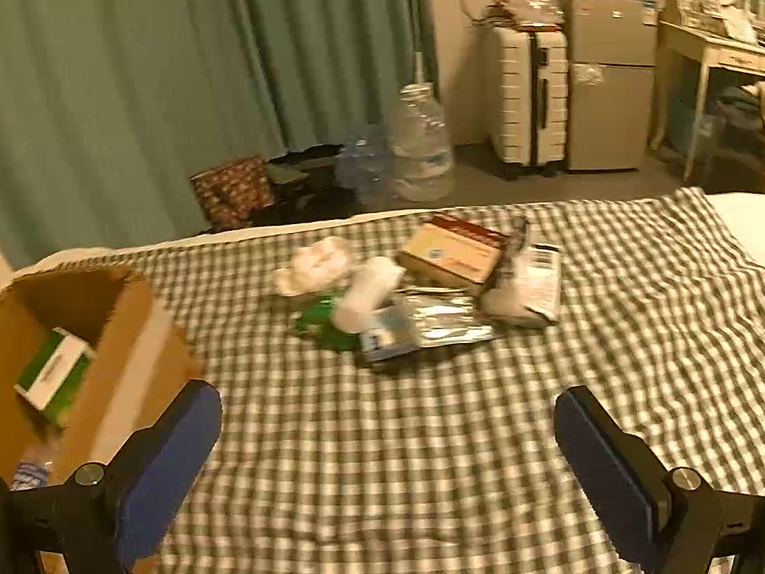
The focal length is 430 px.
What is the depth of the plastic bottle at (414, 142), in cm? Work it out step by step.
Real span: about 22.0 cm
Edge pixels: (392, 144), (449, 141)
Span in pixels = sqrt((449 - 392)^2 + (144 - 141)^2) = 57 px
Distance = focal length * real span / span in pixels = 430 * 22.0 / 57 = 166.0 cm
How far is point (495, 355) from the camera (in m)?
0.384
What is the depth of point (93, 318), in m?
0.368
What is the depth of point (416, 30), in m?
1.769
